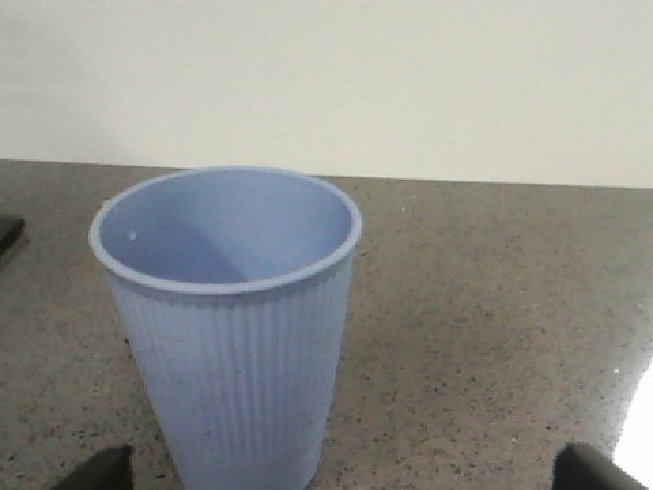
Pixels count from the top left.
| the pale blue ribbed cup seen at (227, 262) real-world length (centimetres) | 12 |
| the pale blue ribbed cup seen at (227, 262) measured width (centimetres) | 7 |
